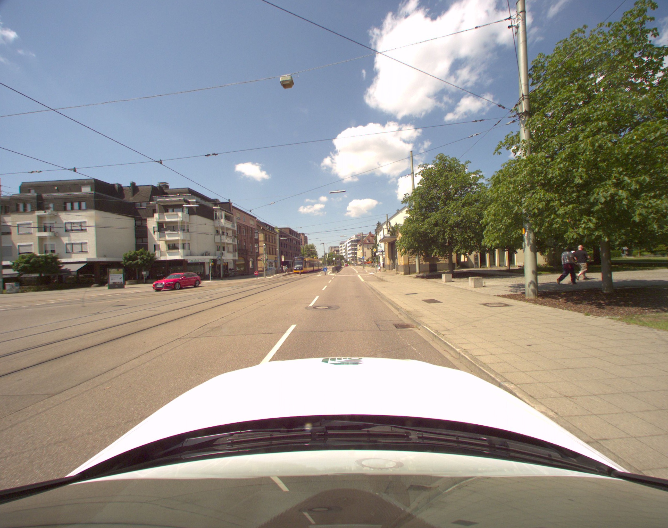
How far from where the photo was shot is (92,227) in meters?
33.1

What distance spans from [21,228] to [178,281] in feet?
99.5

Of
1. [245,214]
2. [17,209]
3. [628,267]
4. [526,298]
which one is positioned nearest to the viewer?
[526,298]

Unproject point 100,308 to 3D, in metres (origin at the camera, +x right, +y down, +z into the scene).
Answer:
(-11.34, 2.15, 11.89)

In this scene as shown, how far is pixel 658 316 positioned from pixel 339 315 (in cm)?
699

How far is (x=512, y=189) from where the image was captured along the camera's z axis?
751 centimetres

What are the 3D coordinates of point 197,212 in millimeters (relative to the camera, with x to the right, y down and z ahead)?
(-22157, -7722, 39076)

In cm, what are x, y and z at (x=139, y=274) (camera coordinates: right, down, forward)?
(-3127, 180, 3913)

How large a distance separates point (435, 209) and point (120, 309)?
19.9m

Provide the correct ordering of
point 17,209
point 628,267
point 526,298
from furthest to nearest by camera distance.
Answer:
point 17,209 → point 628,267 → point 526,298

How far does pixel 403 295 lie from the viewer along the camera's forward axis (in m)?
10.9

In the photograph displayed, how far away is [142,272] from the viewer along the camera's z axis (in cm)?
3424

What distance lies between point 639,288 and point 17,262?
50316 millimetres

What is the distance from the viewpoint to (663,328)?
14.5 feet

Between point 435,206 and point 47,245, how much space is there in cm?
4831

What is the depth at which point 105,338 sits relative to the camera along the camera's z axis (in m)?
6.15

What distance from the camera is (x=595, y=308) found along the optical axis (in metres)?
6.56

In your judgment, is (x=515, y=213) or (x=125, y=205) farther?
(x=125, y=205)

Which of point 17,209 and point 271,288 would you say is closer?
point 271,288

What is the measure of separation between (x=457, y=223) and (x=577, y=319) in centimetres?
1339

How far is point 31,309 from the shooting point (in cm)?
1298

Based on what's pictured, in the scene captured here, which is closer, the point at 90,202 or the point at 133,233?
the point at 90,202

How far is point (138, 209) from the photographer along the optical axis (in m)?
39.1
